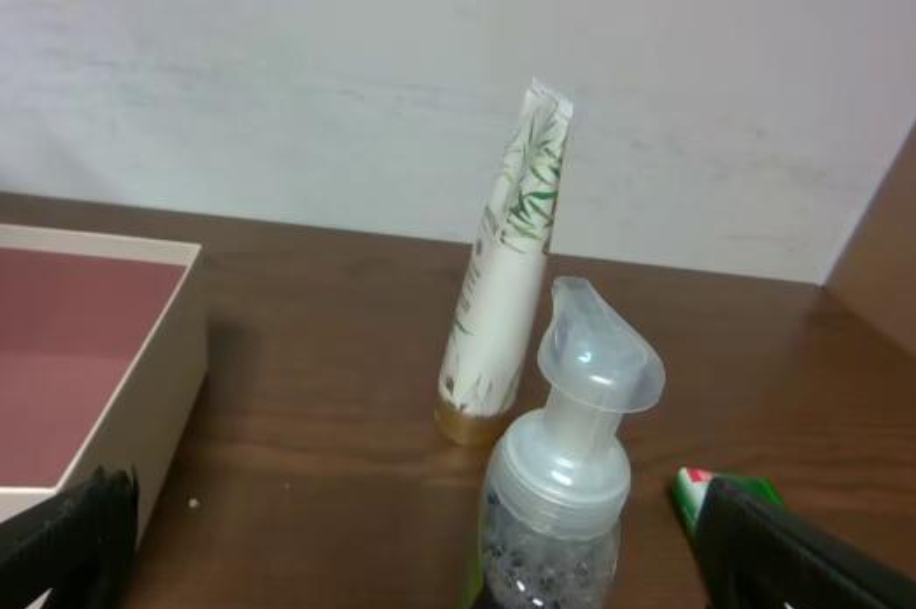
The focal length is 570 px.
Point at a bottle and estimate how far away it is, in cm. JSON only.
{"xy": [557, 471], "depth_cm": 16.6}
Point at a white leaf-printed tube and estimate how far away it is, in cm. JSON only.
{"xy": [480, 373], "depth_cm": 32.7}
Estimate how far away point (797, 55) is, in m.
0.54
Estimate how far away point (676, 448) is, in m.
0.38
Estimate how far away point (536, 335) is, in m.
0.48
